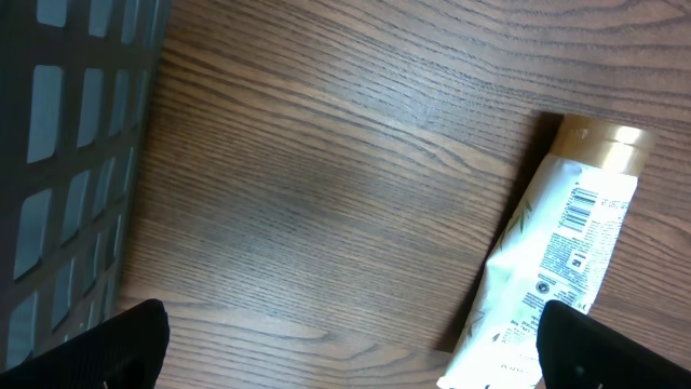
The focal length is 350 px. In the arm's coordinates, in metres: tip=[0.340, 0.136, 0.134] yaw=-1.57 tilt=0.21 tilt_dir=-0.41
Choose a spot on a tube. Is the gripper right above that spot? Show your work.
Tube: pixel (547, 260)
Where the gripper would land: (327, 189)
Gap right in the image ≈ 0.149 m
Gap up in the image ≈ -0.046 m
Image right, in the arm's axes = (cos(yaw), sin(yaw)) = (cos(-1.57), sin(-1.57)) = (0.001, -1.000)
Image up, in the arm's axes = (-sin(yaw), cos(yaw)) = (1.000, 0.001)
Move = gap right × image right + gap up × image up = 0.149 × (0.001, -1.000) + (-0.046) × (1.000, 0.001) = (-0.046, -0.149) m
Goal = tip + move = (0.340, 0.136) + (-0.046, -0.149) = (0.294, -0.013) m
Distance to move = √((-0.046)² + (-0.149)²) = 0.156 m
Lined up (within 0.02 m)? 0.156 ≥ 0.02, so no
